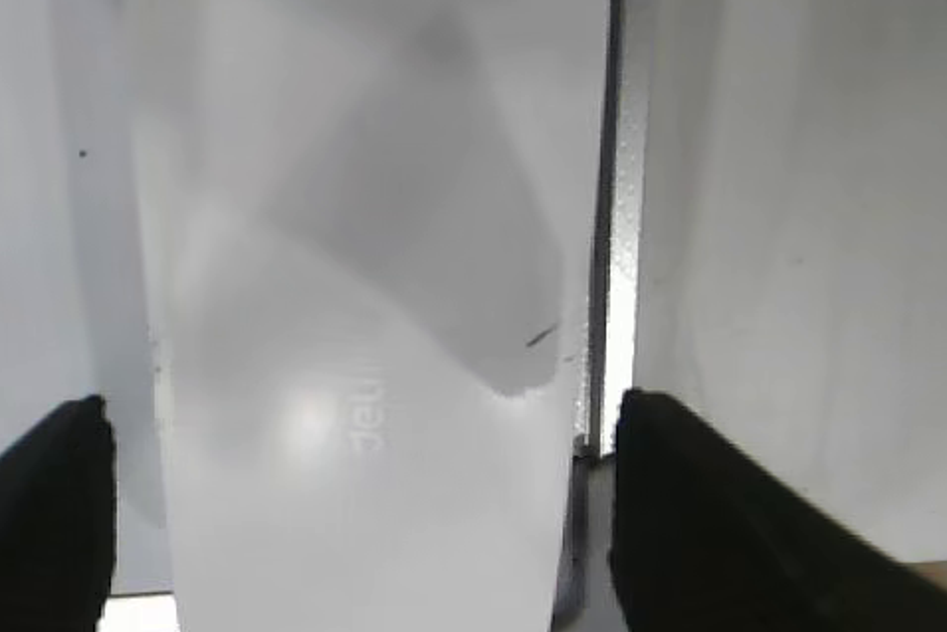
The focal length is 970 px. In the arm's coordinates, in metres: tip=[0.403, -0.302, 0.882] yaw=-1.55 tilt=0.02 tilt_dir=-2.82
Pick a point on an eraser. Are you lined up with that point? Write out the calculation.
Eraser: pixel (365, 282)
Spot straight below the gripper: (354, 341)
Offset right in the picture ~ 0.001 m
Offset up in the picture ~ 0.009 m
Picture right, in the arm's axes = (cos(yaw), sin(yaw)) = (cos(-1.55), sin(-1.55)) = (0.021, -1.000)
Picture up, in the arm's axes = (-sin(yaw), cos(yaw)) = (1.000, 0.021)
Move = offset right * picture right + offset up * picture up = 0.001 * (0.021, -1.000) + 0.009 * (1.000, 0.021) = (0.009, -0.001) m
Target = tip + move = (0.403, -0.302) + (0.009, -0.001) = (0.412, -0.303) m
Distance to move = sqrt(0.009**2 + (-0.001)**2) = 0.009 m
Lined up (within 0.02 m)? 0.009 < 0.02, so yes
